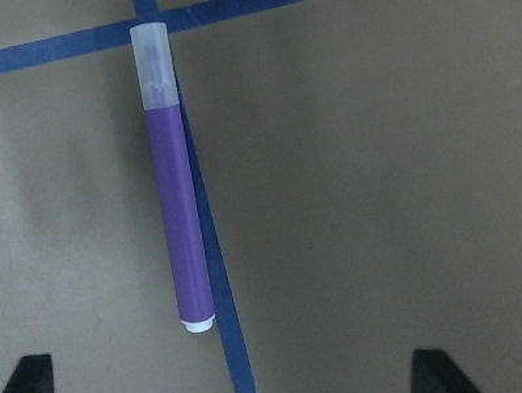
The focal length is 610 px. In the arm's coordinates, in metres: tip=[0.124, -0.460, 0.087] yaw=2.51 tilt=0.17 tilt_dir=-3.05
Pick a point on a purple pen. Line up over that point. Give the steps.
Purple pen: at (150, 42)
Where the gripper would land: (184, 284)
Gap right in the picture: about -0.012 m
Gap up in the picture: about 0.103 m
Picture right, in the arm's axes = (cos(yaw), sin(yaw)) = (cos(2.51), sin(2.51)) = (-0.807, 0.590)
Picture up, in the arm's axes = (-sin(yaw), cos(yaw)) = (-0.590, -0.807)
Move = gap right * picture right + gap up * picture up = -0.012 * (-0.807, 0.590) + 0.103 * (-0.590, -0.807) = (-0.051, -0.090) m
New position = tip + move = (0.124, -0.460) + (-0.051, -0.090) = (0.073, -0.550) m
Length of the move = sqrt((-0.051)^2 + (-0.090)^2) = 0.103 m
Already lined up (within 0.02 m)? 0.103 >= 0.02, so no
